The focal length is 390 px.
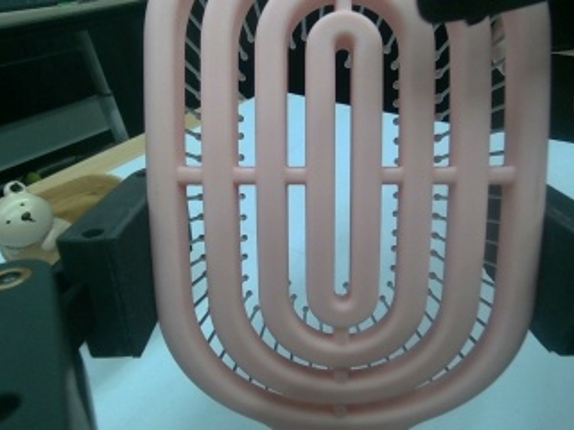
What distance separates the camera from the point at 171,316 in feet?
0.247

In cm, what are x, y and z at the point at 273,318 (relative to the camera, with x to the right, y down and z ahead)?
(-0.2, 1.9, 7.3)

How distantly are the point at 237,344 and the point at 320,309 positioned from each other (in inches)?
0.69

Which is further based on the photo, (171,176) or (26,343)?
(171,176)

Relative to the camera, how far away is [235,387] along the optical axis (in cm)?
7.8

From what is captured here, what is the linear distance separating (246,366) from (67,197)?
0.242 meters

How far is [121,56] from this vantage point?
172.3 cm

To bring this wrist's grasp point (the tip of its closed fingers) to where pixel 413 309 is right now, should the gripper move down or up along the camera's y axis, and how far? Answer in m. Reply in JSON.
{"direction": "down", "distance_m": 0.022}

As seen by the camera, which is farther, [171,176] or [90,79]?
[90,79]

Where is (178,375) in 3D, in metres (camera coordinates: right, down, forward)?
(-0.062, 0.092, 0.228)

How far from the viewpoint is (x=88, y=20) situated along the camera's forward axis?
1.226 m

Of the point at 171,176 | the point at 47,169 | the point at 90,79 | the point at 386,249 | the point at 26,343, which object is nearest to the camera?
the point at 26,343

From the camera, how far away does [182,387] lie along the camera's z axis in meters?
0.221

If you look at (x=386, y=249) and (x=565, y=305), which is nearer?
(x=565, y=305)

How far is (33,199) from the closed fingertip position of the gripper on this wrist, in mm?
173

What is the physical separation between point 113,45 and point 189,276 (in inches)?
75.01

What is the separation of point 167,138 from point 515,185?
0.204ft

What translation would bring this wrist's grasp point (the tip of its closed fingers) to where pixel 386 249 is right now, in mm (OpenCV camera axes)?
(66, 32, 191)

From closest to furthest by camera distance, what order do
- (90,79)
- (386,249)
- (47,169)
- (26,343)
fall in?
(26,343) → (386,249) → (90,79) → (47,169)

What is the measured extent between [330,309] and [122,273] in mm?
36

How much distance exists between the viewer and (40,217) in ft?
0.673

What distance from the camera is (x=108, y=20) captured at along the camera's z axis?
129.0 centimetres

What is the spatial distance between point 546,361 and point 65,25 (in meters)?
1.389

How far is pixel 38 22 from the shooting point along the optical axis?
3.520ft

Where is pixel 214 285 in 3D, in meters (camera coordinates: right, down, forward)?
(-0.013, 0.013, 0.072)

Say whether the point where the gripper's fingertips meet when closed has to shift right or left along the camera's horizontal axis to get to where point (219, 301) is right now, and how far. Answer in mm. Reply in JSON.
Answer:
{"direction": "left", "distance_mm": 24}

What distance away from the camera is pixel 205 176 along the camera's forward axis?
6.9 centimetres
